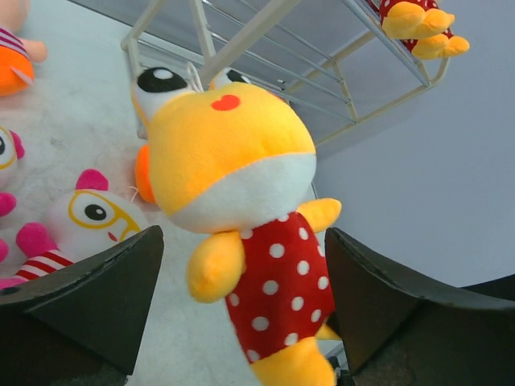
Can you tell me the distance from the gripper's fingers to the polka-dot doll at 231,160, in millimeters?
35 millimeters

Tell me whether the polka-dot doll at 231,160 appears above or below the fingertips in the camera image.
above

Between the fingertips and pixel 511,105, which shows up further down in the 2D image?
the fingertips

